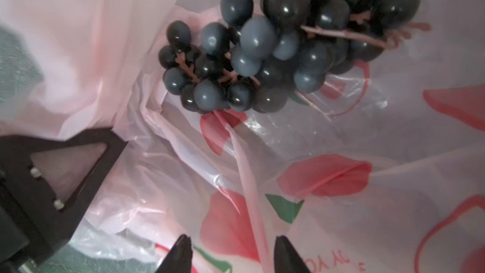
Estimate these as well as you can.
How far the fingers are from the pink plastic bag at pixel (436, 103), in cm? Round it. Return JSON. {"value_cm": 15}
